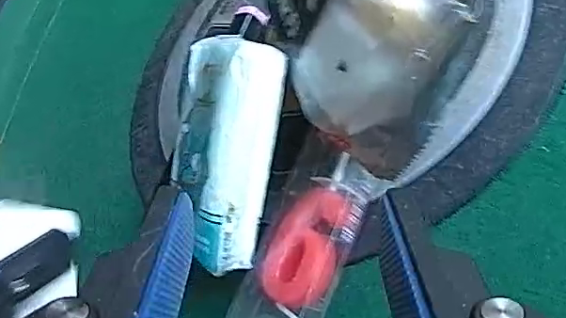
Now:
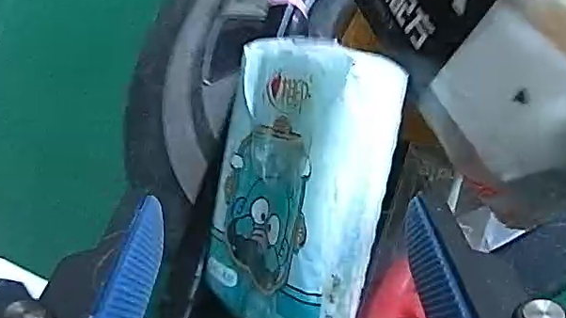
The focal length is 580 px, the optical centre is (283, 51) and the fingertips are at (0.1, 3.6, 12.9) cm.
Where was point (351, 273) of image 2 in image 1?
[244, 202]
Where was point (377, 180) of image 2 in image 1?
[260, 133]
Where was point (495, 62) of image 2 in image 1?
[328, 43]
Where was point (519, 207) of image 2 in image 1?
[375, 158]
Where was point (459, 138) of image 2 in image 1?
[313, 102]
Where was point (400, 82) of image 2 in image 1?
[282, 63]
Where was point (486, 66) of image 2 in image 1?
[323, 46]
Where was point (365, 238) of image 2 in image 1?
[255, 177]
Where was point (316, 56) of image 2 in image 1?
[224, 45]
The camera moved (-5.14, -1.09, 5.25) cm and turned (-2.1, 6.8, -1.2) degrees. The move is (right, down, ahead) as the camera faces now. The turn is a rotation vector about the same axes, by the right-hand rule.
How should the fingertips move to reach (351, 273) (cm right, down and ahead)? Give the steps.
Match in image 1: (244, 202)
Lens distortion: noticeable, but triangulation still works here
Corrected for the turn = (244, 202) rotated by (2.1, -6.8, 1.2) degrees = (172, 180)
Disparity in x = 172 - 351 = -179 px
Pixels from centre = 172 - 283 = -111 px
Depth = (focal length * move right - pixels from centre * move ahead) / disparity = (580 * (-5.14) - (-111) * 5.25) / (-179) = (-2981.2 - (-582.75)) / (-179) = -2398.45 / (-179) = 13.4 cm
Right of the camera ~ 1.7 cm
Down from the camera ~ 5.4 cm
From the fingertips = (right, down, depth) - fingertips = (1.7, 5.4, 13.4) - (0.1, 3.6, 12.9) = (1.6, 1.8, 0.5) cm
Between the fingers? no
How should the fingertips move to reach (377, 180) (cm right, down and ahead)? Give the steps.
Match in image 1: (260, 133)
Lens distortion: small
Corrected for the turn = (260, 133) rotated by (2.1, -6.8, 1.2) degrees = (189, 111)
Disparity in x = 189 - 377 = -188 px
Pixels from centre = 189 - 283 = -94 px
Depth = (focal length * move right - pixels from centre * move ahead) / disparity = (580 * (-5.14) - (-94) * 5.25) / (-188) = (-2981.2 - (-493.5)) / (-188) = -2487.7 / (-188) = 13.2 cm
Right of the camera = (x - centre x) * depth / focal length = (377 - 283) * 13.2 / 580 = 2.1 cm
Down from the camera = (y - centre y) * depth / focal length = (180 - 51) * 13.2 / 580 = 2.9 cm
From the fingertips = (right, down, depth) - fingertips = (2.1, 2.9, 13.2) - (0.1, 3.6, 12.9) = (2.0, -0.7, 0.3) cm
Between the fingers? maybe
